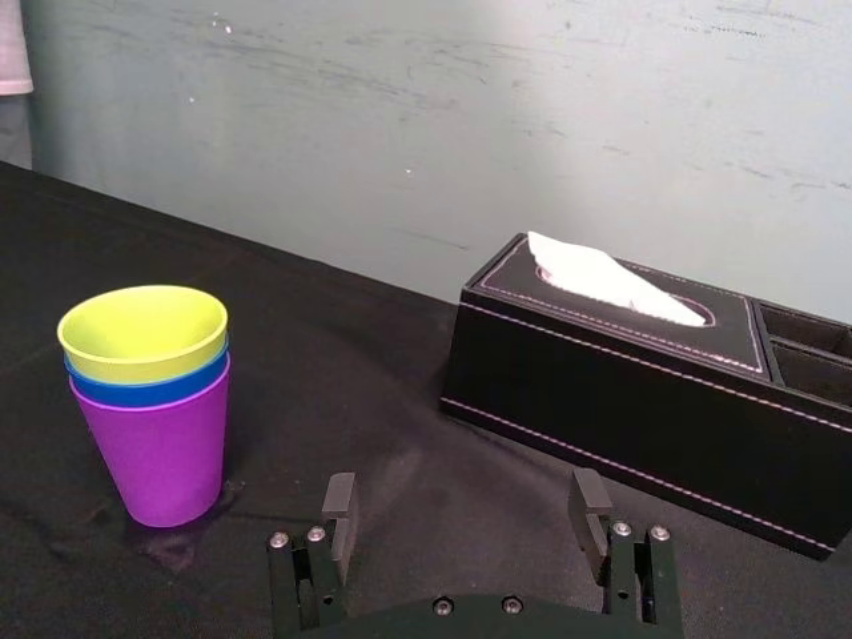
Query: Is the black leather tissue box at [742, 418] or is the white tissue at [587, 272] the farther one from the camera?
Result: The white tissue
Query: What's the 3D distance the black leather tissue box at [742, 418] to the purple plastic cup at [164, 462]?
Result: 28.3 centimetres
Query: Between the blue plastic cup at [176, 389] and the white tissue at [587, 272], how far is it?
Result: 24.3 centimetres
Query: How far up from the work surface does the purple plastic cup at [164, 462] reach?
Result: 7.9 centimetres
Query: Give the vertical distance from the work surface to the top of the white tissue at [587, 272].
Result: 10.9 centimetres
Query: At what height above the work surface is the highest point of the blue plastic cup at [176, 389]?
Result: 9.0 centimetres
